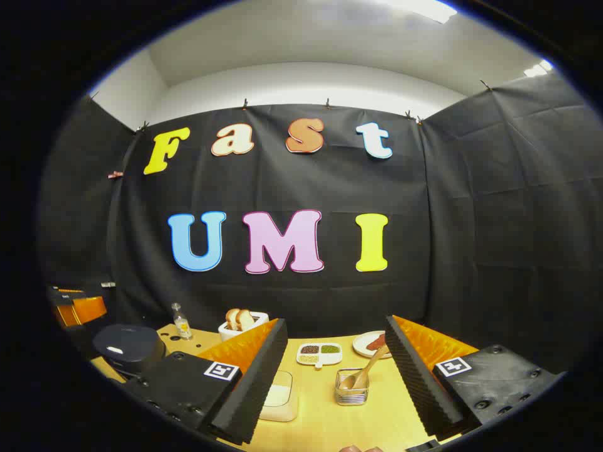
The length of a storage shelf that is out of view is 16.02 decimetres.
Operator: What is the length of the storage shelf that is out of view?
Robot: The storage shelf is 16.02 decimetres long.
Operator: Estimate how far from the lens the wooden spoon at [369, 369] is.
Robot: 33.1 centimeters
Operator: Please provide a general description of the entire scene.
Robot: A gripper with two dark jaws and orange parts reaches over a light wooden table that holds several containers, a small bottle and a wooden utensil. Behind the table hangs a black cloth backdrop decorated with large colourful letters. The view is circular and distorted, with dark edges, as though taken through a fisheye lens.
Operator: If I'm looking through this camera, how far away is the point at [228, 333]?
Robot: 53.1 centimeters
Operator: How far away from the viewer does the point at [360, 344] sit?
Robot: 60.5 centimeters
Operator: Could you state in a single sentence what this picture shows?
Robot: The picture shows a wide-angle view of a gripper above a table of food items and containers, in front of a black curtain bearing colourful letters.
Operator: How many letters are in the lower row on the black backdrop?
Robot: There are three letters in the lower row.
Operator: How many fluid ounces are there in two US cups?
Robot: 16 US fluid ounces.
